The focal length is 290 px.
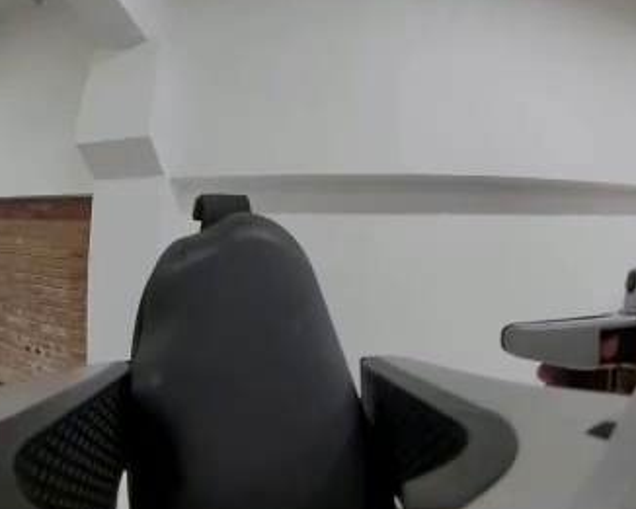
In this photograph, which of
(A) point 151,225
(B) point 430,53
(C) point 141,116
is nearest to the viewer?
(C) point 141,116

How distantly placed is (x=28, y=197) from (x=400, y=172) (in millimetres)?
1990

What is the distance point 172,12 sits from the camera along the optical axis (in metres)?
1.116

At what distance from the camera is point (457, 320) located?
143.3 centimetres

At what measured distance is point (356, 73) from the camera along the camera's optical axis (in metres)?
1.213

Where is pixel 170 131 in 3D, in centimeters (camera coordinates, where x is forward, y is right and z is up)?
(111.3, -63.0, 54.8)

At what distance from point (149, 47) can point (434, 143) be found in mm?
1332

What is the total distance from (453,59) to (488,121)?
33.9 centimetres

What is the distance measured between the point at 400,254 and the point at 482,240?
434mm

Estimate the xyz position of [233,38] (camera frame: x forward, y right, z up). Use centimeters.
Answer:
(115.7, -35.2, 104.7)

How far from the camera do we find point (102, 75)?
939 mm

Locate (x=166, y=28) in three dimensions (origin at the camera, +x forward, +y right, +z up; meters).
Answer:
(1.084, -0.692, 1.147)

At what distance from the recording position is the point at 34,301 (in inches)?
46.40

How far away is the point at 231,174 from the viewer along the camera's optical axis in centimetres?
117.1

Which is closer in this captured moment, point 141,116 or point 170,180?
point 141,116

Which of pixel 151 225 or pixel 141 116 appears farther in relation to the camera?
pixel 151 225

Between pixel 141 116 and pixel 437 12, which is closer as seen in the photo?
pixel 141 116

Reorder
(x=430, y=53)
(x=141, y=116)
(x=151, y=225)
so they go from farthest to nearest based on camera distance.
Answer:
1. (x=430, y=53)
2. (x=151, y=225)
3. (x=141, y=116)

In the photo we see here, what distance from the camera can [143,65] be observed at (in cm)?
96.1

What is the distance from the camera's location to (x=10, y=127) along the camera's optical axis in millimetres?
1066

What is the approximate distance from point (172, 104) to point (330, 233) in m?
0.944

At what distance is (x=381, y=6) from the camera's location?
1221 millimetres

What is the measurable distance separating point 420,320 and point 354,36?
1358mm
